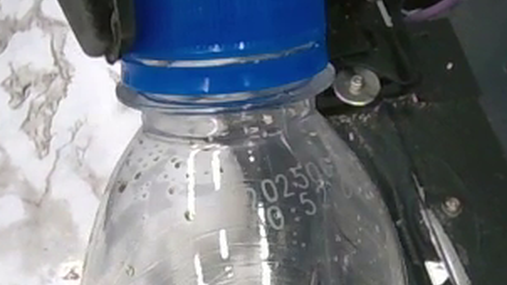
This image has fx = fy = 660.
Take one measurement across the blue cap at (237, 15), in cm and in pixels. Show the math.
True span: about 2.6 cm
Opposite edges: (135, 15), (324, 15)
Apparent span = 324 - 135 = 189 px
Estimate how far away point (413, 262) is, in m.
0.377
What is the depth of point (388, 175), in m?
0.399
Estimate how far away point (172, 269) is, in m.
0.095
